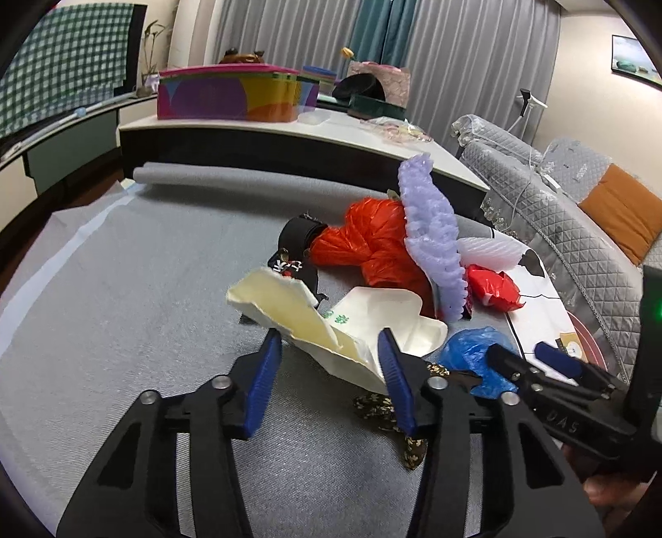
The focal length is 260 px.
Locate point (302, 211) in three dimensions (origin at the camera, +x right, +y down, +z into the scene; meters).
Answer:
(-0.035, -0.072, 0.314)

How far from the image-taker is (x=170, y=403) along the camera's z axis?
6.3cm

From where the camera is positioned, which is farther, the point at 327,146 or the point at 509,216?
the point at 509,216

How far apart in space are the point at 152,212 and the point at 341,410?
32.0 centimetres

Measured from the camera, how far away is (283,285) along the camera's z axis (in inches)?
5.33

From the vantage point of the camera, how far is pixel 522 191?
2.607ft

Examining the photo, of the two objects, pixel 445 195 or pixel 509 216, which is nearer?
pixel 445 195

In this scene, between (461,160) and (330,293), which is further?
(461,160)

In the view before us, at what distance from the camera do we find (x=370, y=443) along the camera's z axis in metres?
0.14

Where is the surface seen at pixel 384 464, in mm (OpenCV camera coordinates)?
(34, 124, 124)

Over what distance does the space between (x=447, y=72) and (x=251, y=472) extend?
7.740 feet

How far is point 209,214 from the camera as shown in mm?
284

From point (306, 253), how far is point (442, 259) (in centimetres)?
11.9

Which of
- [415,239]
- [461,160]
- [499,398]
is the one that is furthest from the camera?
[461,160]

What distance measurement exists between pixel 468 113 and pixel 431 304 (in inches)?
87.39

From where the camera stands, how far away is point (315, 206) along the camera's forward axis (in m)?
0.31

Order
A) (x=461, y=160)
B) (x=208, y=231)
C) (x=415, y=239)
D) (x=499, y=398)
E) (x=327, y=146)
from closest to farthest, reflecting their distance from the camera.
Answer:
(x=499, y=398) < (x=415, y=239) < (x=208, y=231) < (x=327, y=146) < (x=461, y=160)

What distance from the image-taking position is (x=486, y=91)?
4.753ft

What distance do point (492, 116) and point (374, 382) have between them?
242.6 cm

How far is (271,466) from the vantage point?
11.5cm

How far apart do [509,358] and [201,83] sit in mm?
468

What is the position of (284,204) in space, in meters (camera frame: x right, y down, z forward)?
(-0.059, -0.083, 0.318)

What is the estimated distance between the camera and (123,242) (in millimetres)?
223
